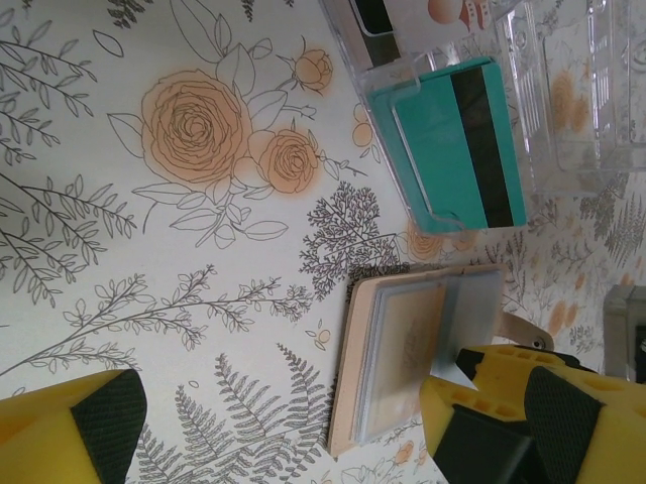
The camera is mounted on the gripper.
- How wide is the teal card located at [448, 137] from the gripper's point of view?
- About 57 mm, judging by the image.
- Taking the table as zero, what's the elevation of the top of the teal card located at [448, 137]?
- It reaches 52 mm.
